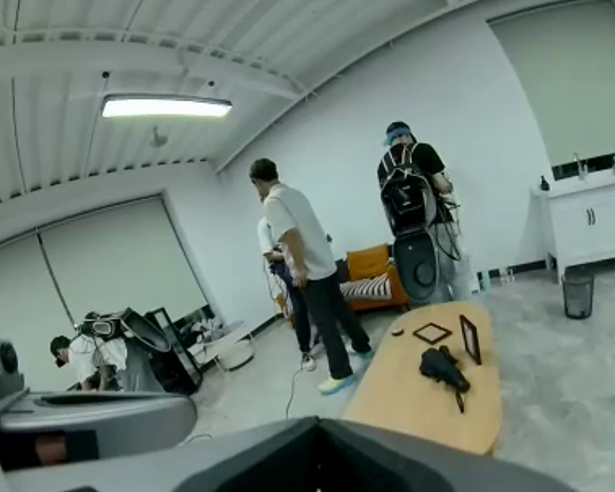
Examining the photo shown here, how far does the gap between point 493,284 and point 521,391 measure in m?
1.50

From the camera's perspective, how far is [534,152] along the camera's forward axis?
5.873 feet

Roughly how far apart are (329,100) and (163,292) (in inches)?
125.34

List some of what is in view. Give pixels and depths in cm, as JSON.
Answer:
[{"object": "table", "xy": [410, 406], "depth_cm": 60.7}]

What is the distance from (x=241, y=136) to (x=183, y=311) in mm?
2598

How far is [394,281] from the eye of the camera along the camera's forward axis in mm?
2208

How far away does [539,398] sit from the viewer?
0.71 meters

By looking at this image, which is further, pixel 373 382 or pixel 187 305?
pixel 187 305

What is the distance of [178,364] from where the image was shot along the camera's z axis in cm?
236.8

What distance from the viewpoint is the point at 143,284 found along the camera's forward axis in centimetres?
289.9

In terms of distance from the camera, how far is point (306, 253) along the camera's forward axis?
5.184ft

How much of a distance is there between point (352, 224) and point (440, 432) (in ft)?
8.70

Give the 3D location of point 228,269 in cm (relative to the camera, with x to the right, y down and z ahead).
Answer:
(-121.8, 33.7, 372.8)

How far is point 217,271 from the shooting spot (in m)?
3.59

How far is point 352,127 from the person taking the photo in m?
2.77

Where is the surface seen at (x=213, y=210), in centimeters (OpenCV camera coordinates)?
(-145.0, -57.4, 381.9)

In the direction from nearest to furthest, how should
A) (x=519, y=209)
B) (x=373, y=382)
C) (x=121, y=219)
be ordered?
(x=373, y=382)
(x=519, y=209)
(x=121, y=219)

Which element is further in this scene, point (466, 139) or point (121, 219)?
point (121, 219)
